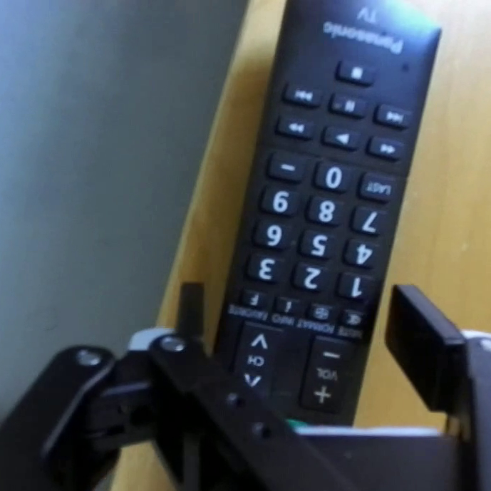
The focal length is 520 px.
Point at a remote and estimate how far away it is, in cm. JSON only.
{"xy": [357, 47], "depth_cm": 16.1}
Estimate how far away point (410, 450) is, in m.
0.092
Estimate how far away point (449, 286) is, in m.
0.196
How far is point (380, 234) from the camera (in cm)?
16.6
